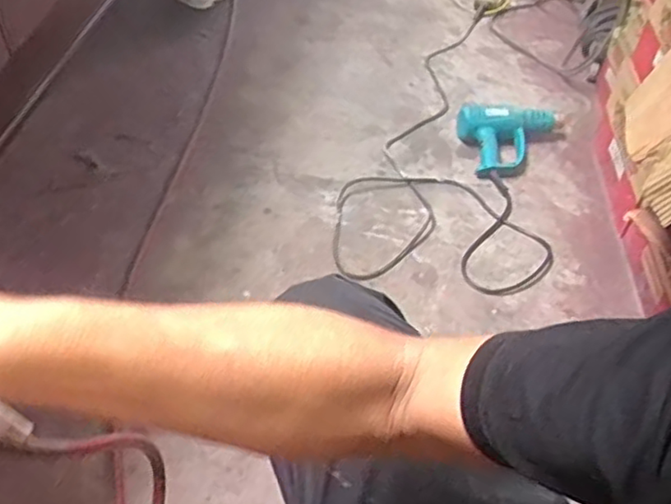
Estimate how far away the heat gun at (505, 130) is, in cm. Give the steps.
Endpoints: (456, 127), (557, 127)
Physical span: about 21.3 cm
Span in pixels = 557 - 456 = 101 px
Focal length: about 660 px
Distance = focal length * physical span / span in pixels = 660 * 21.3 / 101 = 139.2 cm
